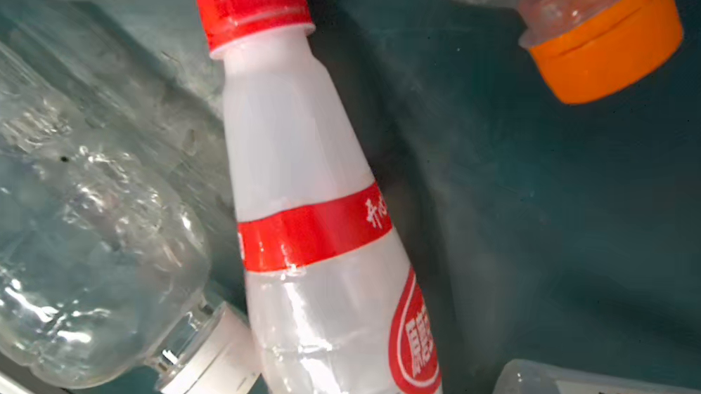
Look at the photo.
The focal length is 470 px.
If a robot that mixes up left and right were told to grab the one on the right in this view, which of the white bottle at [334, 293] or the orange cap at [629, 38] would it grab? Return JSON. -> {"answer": "the white bottle"}
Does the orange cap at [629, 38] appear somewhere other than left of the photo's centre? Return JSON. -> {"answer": "yes"}
